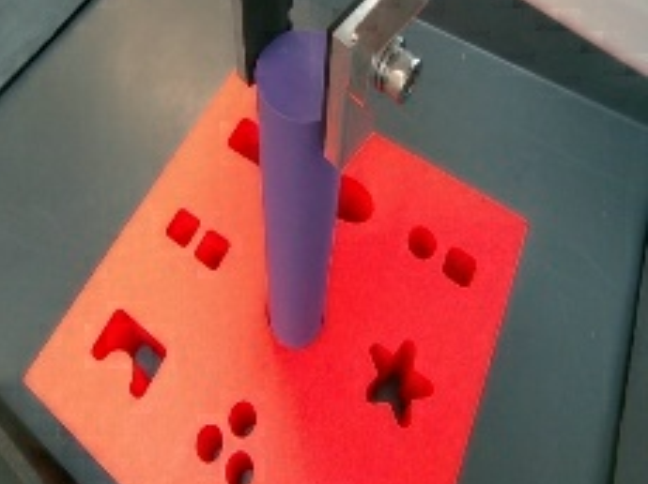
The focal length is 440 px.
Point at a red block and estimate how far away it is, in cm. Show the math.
Pixel: (167, 367)
Endpoints: (116, 245), (464, 448)
Apparent size = √((464 - 116)² + (448 - 245)²) = 403 px
Real size ≈ 22.5 cm
Distance = focal length × real size / apparent size = 440 × 22.5 / 403 = 24.6 cm
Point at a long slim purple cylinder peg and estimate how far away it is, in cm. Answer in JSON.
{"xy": [300, 181], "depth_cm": 15.4}
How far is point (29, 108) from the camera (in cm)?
40.9
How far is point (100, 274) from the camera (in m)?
0.280
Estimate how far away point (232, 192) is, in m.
0.301
